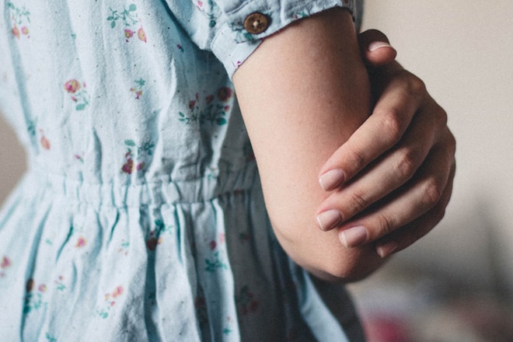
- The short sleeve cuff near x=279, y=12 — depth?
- I'd say 15.2 inches.
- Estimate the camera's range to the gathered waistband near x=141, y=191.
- I'd estimate 19.3 inches.
